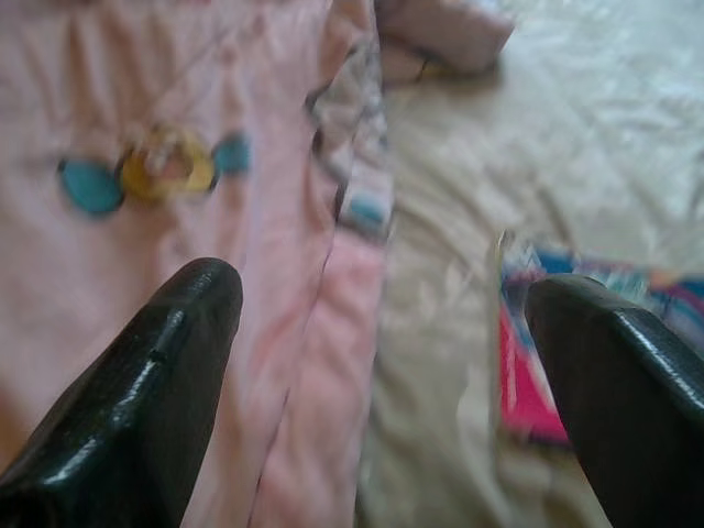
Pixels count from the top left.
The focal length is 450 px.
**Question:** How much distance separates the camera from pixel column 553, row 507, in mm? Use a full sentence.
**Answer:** The distance from the camera to pixel column 553, row 507 is 236 millimeters.

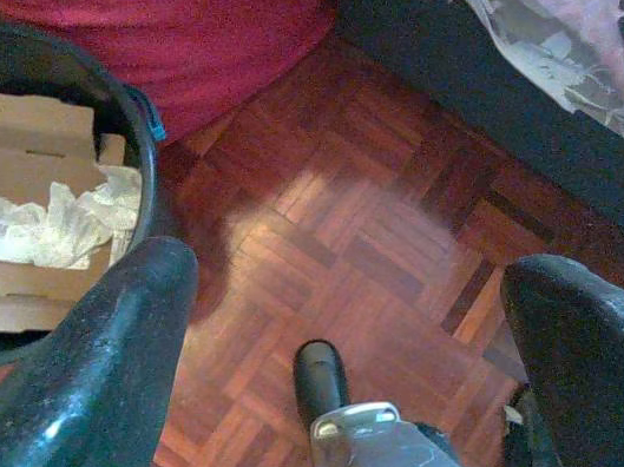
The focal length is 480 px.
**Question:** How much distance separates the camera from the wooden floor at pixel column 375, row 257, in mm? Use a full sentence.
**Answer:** The distance from the camera to the wooden floor at pixel column 375, row 257 is 688 millimeters.

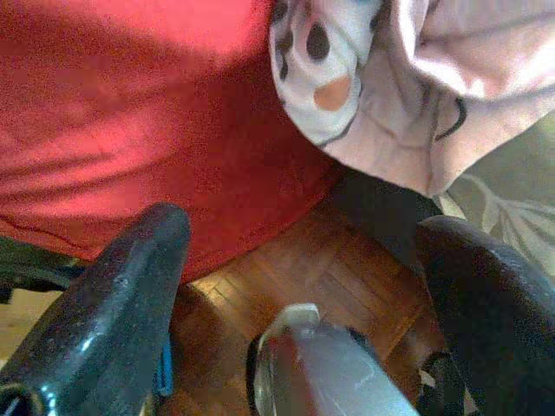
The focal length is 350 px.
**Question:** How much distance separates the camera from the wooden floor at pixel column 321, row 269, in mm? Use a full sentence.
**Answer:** The distance from the camera to the wooden floor at pixel column 321, row 269 is 611 millimeters.

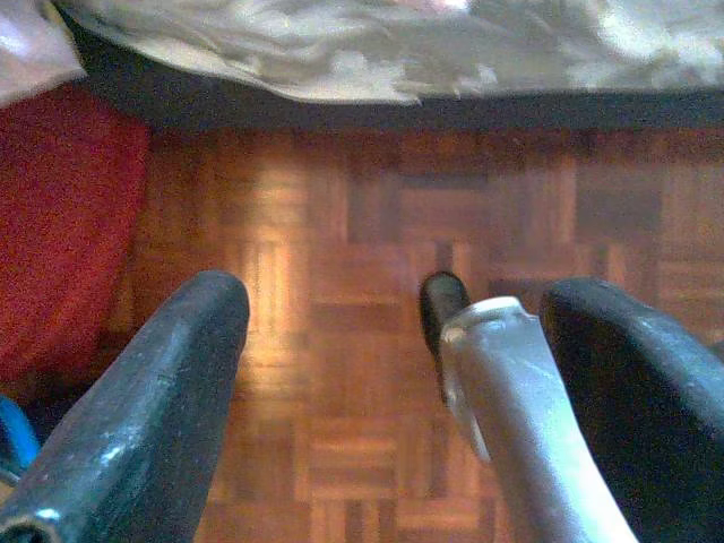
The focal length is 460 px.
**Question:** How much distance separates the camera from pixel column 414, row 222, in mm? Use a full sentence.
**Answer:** The distance from the camera to pixel column 414, row 222 is 649 millimeters.

